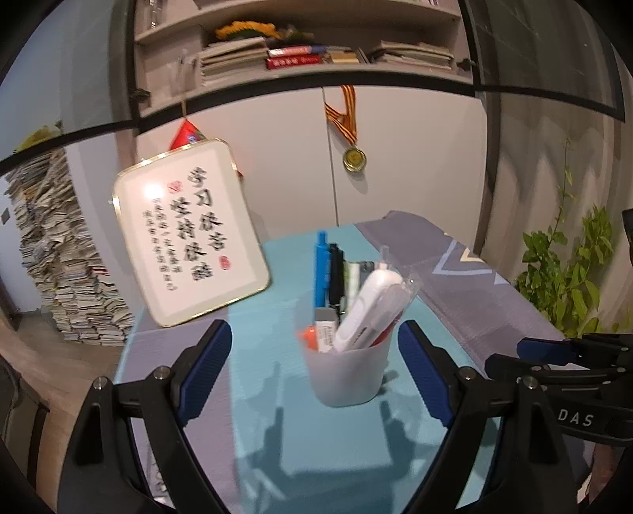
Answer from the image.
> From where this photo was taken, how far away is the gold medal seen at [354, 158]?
57.9 centimeters
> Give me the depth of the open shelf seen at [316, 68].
47.1 centimeters
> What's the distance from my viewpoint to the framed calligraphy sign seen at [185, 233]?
30.3 centimeters
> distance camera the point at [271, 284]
36.2 centimeters
